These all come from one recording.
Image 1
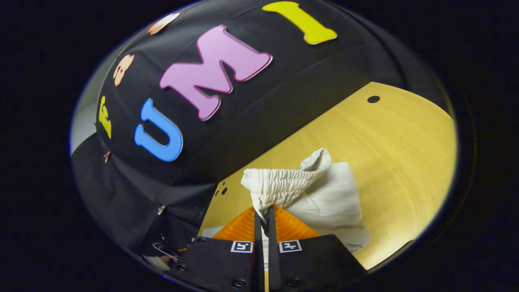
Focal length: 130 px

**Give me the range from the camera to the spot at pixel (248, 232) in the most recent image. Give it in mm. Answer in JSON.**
{"answer_mm": 66}

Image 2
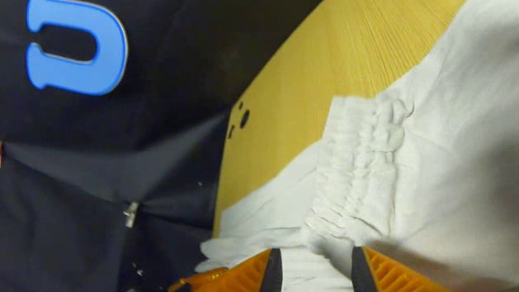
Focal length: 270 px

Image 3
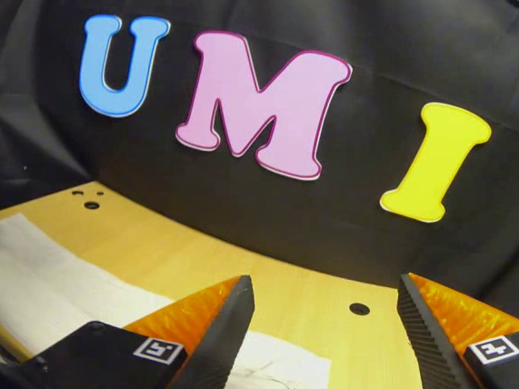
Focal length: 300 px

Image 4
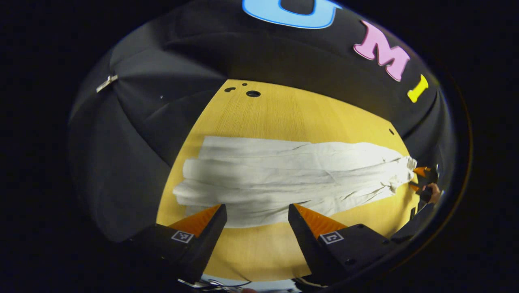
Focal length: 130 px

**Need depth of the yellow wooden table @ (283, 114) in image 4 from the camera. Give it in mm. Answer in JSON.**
{"answer_mm": 386}

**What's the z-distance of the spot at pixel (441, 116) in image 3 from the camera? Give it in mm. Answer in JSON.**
{"answer_mm": 447}

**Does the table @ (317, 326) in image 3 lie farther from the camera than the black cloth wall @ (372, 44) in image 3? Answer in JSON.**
{"answer": true}

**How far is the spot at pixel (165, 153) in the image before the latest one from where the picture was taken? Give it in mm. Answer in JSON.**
{"answer_mm": 670}

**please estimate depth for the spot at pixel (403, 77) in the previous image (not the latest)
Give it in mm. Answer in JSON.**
{"answer_mm": 439}

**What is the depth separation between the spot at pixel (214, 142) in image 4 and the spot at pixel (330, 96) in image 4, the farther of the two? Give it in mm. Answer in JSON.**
{"answer_mm": 191}

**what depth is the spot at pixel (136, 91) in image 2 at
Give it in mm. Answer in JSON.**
{"answer_mm": 591}

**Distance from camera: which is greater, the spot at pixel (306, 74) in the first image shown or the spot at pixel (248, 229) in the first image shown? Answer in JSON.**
{"answer": "spot at pixel (306, 74) in the first image shown"}

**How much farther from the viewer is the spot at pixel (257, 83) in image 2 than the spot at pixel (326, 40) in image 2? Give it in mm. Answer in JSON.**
{"answer_mm": 243}

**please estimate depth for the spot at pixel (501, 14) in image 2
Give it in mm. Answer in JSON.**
{"answer_mm": 98}

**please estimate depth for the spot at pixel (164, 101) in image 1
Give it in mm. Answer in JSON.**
{"answer_mm": 319}

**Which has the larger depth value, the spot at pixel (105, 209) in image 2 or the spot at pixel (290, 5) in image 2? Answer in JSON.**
{"answer": "spot at pixel (105, 209) in image 2"}

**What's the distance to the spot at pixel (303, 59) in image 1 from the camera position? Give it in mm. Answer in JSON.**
{"answer_mm": 290}

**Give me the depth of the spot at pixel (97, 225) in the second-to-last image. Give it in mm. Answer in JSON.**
{"answer_mm": 748}

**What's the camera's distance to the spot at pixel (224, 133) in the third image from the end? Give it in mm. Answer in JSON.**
{"answer_mm": 797}

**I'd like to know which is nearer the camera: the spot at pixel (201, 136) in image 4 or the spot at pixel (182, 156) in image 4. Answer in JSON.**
{"answer": "spot at pixel (182, 156) in image 4"}

